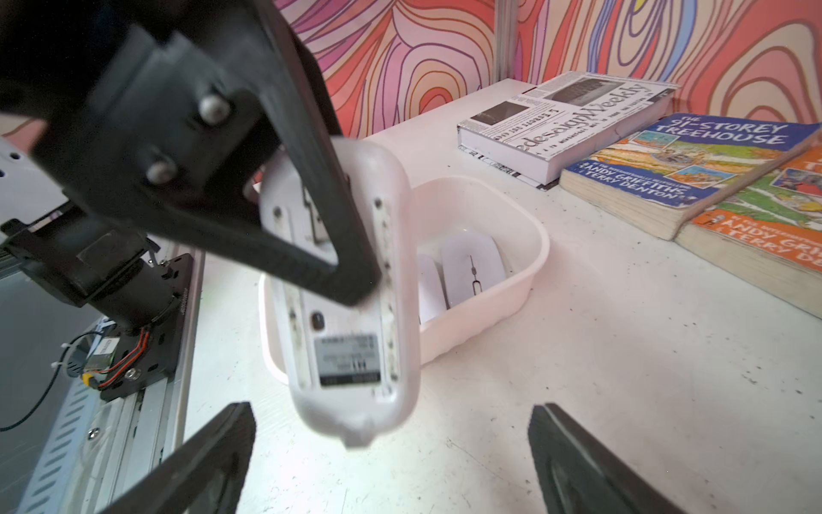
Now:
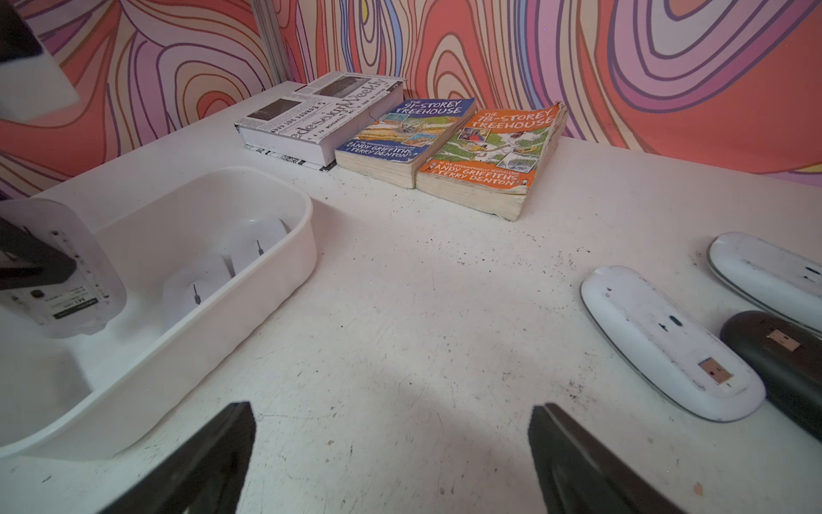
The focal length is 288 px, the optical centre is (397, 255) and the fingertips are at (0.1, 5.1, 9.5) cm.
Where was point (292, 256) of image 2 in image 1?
[513, 293]
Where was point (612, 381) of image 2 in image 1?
out of view
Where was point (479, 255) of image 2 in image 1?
[791, 381]
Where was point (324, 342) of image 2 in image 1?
[524, 396]
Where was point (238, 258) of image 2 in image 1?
[450, 269]
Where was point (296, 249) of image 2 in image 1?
[520, 286]
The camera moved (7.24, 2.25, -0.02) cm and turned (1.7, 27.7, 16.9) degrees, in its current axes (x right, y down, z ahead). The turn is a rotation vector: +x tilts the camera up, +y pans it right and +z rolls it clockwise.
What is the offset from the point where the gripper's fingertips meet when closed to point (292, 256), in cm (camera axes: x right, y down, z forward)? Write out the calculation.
In image 1: (513, 293)
Lens distortion: small
Corrected for the turn = (513, 293) rotated by (-1.7, -27.7, -16.9) degrees = (377, 285)
Shift in x = 377 - 292 = 85 px
Pixels from centre = 377 - 397 = -20 px
Depth = (focal length × move right - pixels from centre × move ahead) / shift = (288 × 7.24 - (-20) × (-0.02)) / 85 = (2085.12 - 0.4) / 85 = 2084.72 / 85 = 24.5 cm
Right of the camera = (x - centre x) × depth / focal length = (292 - 397) × 24.5 / 288 = -8.9 cm
Down from the camera = (y - centre y) × depth / focal length = (256 - 255) × 24.5 / 288 = 0.1 cm
From the fingertips = (right, down, depth) - fingertips = (-8.9, 0.1, 24.5) - (0.1, 5.1, 9.5) = (-9.0, -5.0, 15.0) cm
If I closed now, would that point be between the fingertips? no
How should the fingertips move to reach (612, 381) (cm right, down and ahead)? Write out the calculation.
In image 1: out of view, so can't triangulate
Estimated depth ≈ 20.6 cm
Right of the camera ≈ 15.5 cm
Down from the camera ≈ 8.4 cm
From the fingertips = (right, down, depth) - fingertips = (15.5, 8.4, 20.6) - (0.1, 5.1, 9.5) = (15.4, 3.3, 11.1) cm
If I closed now, would that point be between the fingertips? no
